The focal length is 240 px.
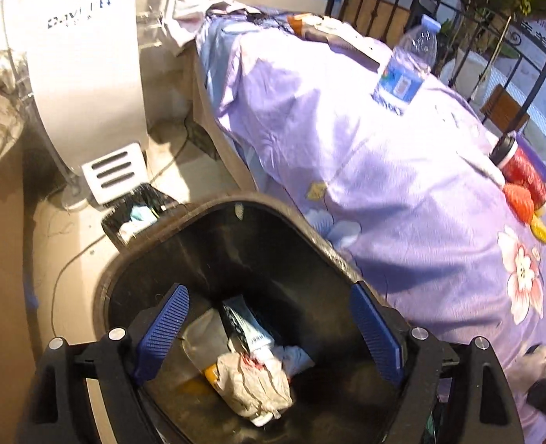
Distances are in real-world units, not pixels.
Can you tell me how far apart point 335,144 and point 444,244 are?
0.597ft

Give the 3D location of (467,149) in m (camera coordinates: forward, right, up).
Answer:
(0.338, 0.377, 0.139)

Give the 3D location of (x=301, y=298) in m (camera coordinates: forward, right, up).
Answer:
(0.279, 0.035, -0.092)

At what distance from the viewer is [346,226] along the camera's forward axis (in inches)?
11.90

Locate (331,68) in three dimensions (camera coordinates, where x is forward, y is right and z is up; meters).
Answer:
(0.363, 0.107, 0.277)

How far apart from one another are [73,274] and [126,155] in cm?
50.7

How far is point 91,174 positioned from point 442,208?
989 mm

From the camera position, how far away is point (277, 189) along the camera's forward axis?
417 mm

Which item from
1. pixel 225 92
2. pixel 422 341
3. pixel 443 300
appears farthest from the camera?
pixel 225 92

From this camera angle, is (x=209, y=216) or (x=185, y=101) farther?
(x=185, y=101)

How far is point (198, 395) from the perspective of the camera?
0.31 m

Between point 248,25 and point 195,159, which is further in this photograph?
point 195,159

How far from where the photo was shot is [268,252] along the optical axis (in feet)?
0.88

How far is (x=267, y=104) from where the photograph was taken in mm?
374

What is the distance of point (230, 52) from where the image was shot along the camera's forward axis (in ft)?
1.47

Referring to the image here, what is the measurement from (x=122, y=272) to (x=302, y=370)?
0.36m

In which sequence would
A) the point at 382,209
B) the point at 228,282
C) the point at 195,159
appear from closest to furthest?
the point at 382,209
the point at 228,282
the point at 195,159

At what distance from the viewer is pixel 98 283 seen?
15.3 centimetres

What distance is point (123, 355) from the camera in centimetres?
6.1

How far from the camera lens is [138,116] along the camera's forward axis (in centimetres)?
64.5

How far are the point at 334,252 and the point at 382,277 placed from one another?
0.09 m

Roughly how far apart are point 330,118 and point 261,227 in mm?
178

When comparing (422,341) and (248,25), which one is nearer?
(422,341)
